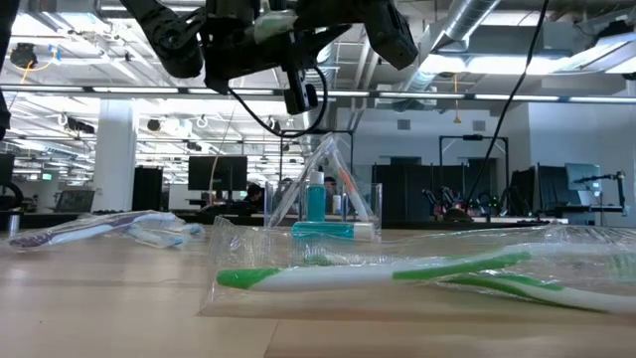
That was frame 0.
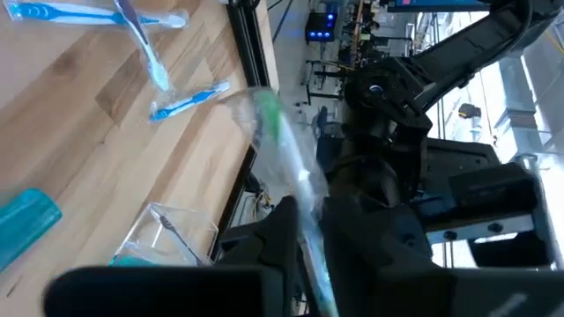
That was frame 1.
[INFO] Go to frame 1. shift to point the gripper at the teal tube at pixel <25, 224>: 0.194 m to the left / 0.059 m down.
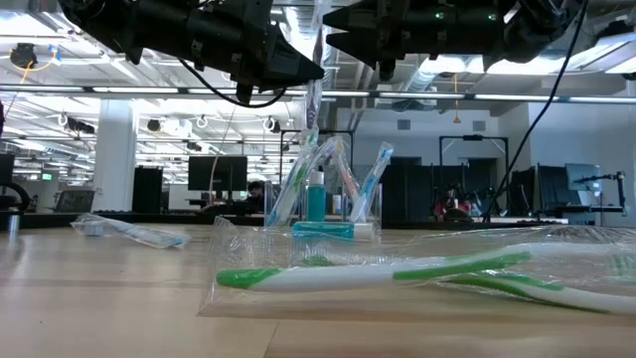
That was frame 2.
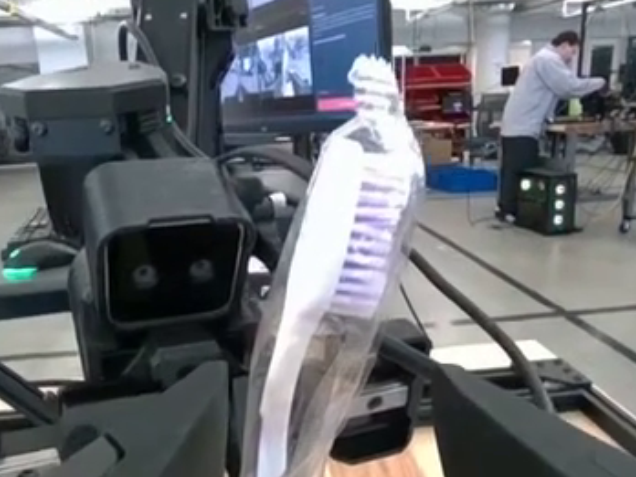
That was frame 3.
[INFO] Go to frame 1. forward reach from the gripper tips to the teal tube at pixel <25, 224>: 0.078 m.
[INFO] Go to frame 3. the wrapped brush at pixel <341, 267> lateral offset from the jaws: 0.001 m to the right.
